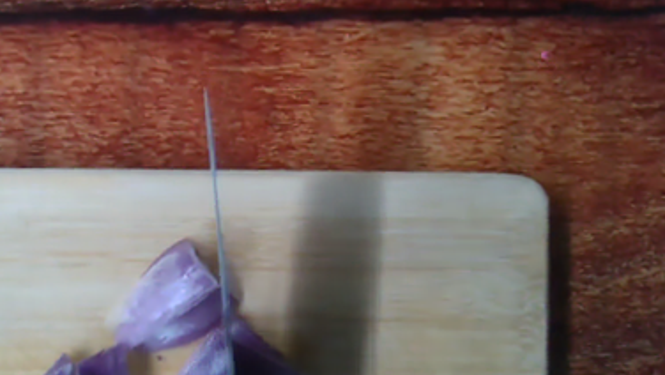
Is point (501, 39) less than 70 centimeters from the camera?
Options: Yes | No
Yes
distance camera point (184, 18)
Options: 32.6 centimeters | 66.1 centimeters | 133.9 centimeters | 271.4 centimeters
32.6 centimeters
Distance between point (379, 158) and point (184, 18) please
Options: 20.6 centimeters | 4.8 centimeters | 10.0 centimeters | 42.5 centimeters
10.0 centimeters
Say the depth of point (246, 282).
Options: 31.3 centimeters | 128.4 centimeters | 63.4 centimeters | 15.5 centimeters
31.3 centimeters
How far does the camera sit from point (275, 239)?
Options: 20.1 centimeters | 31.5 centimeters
31.5 centimeters
